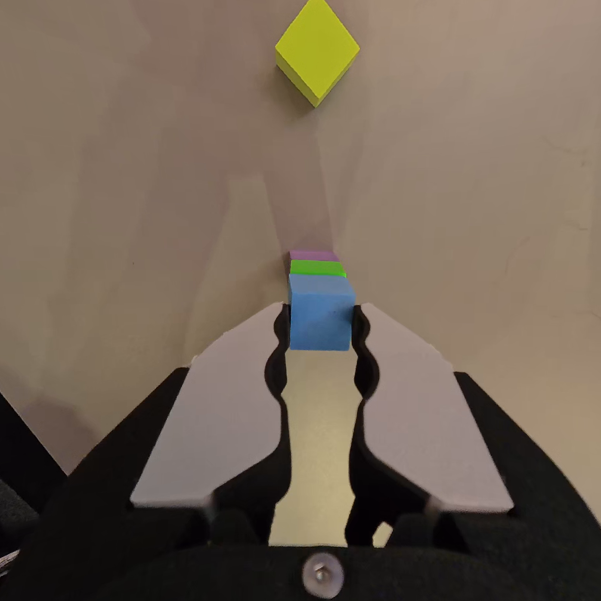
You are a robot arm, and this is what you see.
The estimated distance from point 461,517 to the yellow-green cube at 317,46 is 17.3 cm.
The vector from point 541,29 to the table at 534,191 has a length of 7.3 cm.
The front-to-back separation from the yellow-green cube at 317,46 back to the table at 534,191 is 4.3 cm.
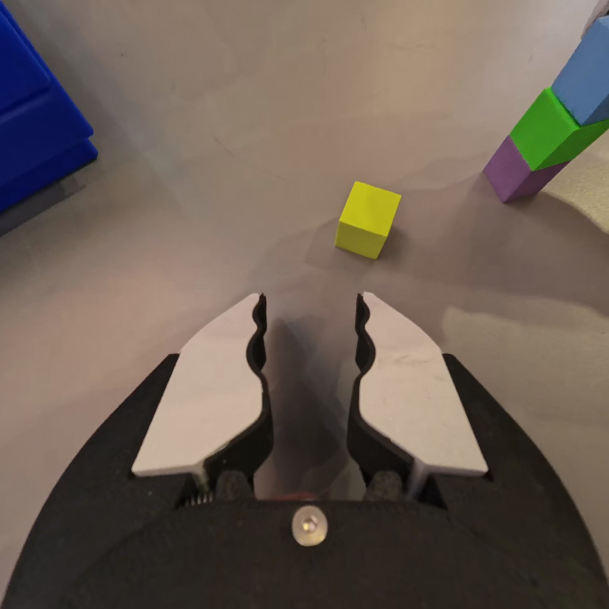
The estimated distance from point 222,105 to the table at 227,160 is 4.4 cm.
The vector from the loose yellow cube at 369,220 to the green cube at 545,129 has a length of 9.2 cm.
